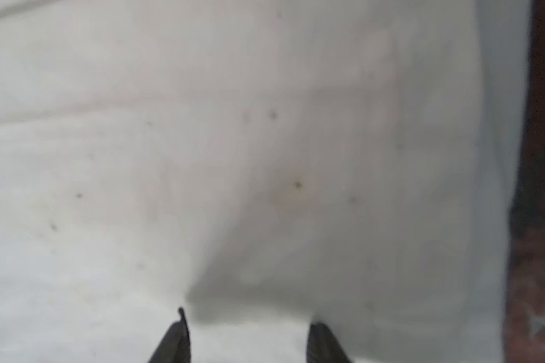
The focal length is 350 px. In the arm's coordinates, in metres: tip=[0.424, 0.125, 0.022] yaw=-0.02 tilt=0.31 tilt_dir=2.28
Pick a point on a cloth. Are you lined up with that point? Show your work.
Cloth: at (203, 99)
Where the gripper would land: (244, 322)
Gap right in the image ≈ -0.009 m
Gap up in the image ≈ 0.059 m
Image right, in the arm's axes = (cos(yaw), sin(yaw)) = (cos(-0.02), sin(-0.02)) = (1.000, -0.020)
Image up, in the arm's axes = (-sin(yaw), cos(yaw)) = (0.020, 1.000)
Move = gap right × image right + gap up × image up = -0.009 × (1.000, -0.020) + 0.059 × (0.020, 1.000) = (-0.008, 0.059) m
Target = tip + move = (0.424, 0.125) + (-0.008, 0.059) = (0.416, 0.184) m
Distance to move = √((-0.008)² + 0.059²) = 0.060 m
Lined up (within 0.02 m)? 0.060 ≥ 0.02, so no
